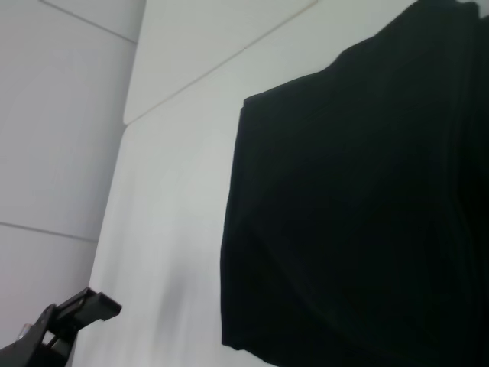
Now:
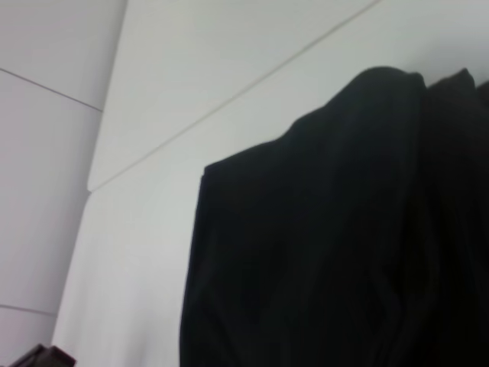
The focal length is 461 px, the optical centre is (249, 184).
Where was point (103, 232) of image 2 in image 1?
[140, 164]
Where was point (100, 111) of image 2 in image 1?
[134, 43]
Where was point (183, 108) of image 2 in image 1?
[220, 42]
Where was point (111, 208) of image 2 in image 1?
[147, 141]
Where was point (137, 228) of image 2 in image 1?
[173, 162]
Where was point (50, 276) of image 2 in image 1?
[89, 204]
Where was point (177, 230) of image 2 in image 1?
[213, 164]
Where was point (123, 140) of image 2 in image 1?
[158, 74]
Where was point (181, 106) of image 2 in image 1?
[218, 39]
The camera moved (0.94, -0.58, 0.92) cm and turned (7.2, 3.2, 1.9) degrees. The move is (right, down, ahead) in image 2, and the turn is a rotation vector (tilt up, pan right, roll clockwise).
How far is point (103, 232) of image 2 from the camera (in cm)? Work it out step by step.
Match in image 1: (140, 164)
Lens distortion: small
Corrected for the turn = (140, 164) rotated by (-7.2, -3.2, -1.9) degrees = (112, 226)
Shift in x = 112 - 103 = 9 px, too small to triangulate
Depth ≈ 69.8 cm
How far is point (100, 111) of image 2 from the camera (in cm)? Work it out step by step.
Match in image 1: (134, 43)
Lens distortion: small
Corrected for the turn = (134, 43) rotated by (-7.2, -3.2, -1.9) degrees = (106, 107)
Shift in x = 106 - 100 = 6 px, too small to triangulate
Depth ≈ 93.0 cm
